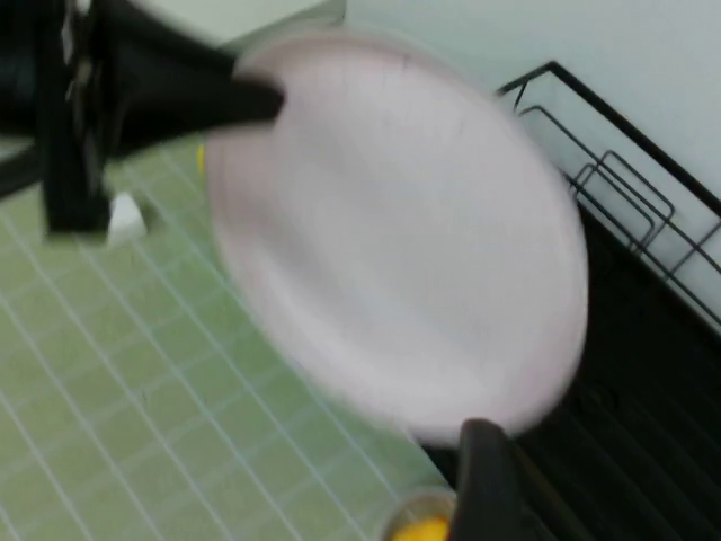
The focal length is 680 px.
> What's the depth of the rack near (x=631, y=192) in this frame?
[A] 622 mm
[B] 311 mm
[A] 622 mm
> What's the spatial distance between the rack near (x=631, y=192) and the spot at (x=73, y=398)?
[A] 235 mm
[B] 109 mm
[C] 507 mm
[C] 507 mm
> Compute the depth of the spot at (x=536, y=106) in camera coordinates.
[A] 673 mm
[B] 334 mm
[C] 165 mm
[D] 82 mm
[A] 673 mm
